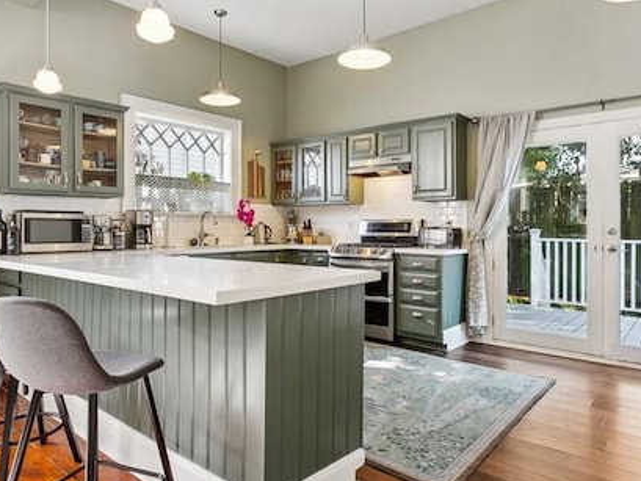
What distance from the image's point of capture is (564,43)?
4.15m

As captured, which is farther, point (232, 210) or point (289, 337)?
point (232, 210)

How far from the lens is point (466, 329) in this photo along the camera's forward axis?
4748 millimetres

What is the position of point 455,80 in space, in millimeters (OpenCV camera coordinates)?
(1373, -1644, 4824)

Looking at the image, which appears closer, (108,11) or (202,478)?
(202,478)

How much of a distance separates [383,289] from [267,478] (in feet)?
10.2

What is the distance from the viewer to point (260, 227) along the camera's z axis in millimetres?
5927

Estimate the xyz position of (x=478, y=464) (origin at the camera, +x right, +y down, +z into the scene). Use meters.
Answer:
(0.74, 1.05, 2.37)

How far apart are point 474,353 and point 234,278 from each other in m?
3.19

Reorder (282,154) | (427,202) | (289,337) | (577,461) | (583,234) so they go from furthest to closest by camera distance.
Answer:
1. (282,154)
2. (427,202)
3. (583,234)
4. (577,461)
5. (289,337)

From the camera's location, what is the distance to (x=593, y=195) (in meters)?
4.14

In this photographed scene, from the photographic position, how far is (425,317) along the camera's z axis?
4.44m

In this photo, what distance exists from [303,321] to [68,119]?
3168 mm

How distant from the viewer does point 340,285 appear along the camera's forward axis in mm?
1898

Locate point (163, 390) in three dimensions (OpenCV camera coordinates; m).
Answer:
(-0.71, 0.67, 2.17)

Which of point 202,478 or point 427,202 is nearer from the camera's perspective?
point 202,478

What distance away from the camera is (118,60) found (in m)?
4.46

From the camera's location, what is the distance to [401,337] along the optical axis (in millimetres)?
4637

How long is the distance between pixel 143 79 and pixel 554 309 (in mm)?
4502

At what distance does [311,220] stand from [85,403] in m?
3.83

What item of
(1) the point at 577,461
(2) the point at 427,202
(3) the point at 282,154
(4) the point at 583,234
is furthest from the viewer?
(3) the point at 282,154

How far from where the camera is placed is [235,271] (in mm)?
2043

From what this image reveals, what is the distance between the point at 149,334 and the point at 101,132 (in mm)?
2638
